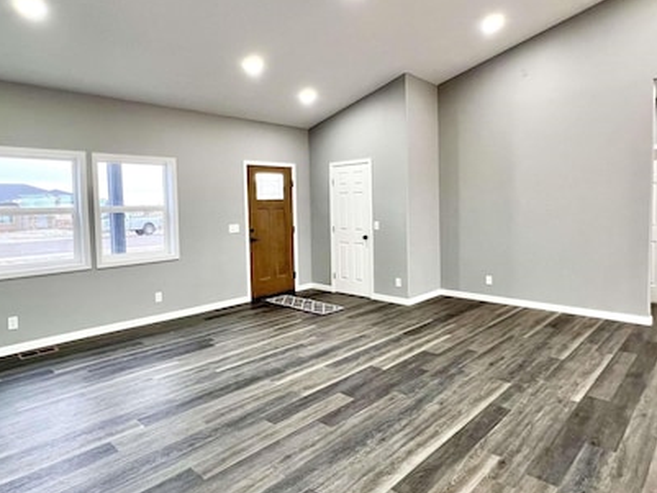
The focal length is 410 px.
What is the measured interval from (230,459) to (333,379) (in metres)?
1.19

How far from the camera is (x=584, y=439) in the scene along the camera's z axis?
8.41ft

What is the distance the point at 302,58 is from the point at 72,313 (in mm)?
3783

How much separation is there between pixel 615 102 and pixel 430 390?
392 centimetres

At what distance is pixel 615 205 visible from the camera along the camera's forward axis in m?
4.77

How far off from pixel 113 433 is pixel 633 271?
523cm

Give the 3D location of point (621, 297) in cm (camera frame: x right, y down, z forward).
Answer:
(325, 54, 482)

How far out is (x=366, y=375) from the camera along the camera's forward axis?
3442 millimetres

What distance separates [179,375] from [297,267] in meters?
3.52

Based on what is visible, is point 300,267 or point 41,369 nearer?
point 41,369

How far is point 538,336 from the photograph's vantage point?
4372mm

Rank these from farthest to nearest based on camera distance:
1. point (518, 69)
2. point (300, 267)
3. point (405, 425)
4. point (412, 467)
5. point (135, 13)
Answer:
point (300, 267) → point (518, 69) → point (135, 13) → point (405, 425) → point (412, 467)

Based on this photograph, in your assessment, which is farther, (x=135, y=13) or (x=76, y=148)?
(x=76, y=148)

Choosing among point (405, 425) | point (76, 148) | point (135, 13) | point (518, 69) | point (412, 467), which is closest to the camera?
point (412, 467)

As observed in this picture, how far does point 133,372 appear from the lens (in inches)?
140

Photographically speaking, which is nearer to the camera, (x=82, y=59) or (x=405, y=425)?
(x=405, y=425)

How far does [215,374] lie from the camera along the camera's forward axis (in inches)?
138

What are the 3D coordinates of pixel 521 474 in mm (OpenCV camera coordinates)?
(989, 1167, 2252)

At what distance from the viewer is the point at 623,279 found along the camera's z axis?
4.79 m

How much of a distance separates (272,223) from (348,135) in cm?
179

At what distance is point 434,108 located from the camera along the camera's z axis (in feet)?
19.8

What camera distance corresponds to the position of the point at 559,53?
4.97m

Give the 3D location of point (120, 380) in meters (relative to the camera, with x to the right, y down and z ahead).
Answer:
(-1.73, 1.10, 3.39)
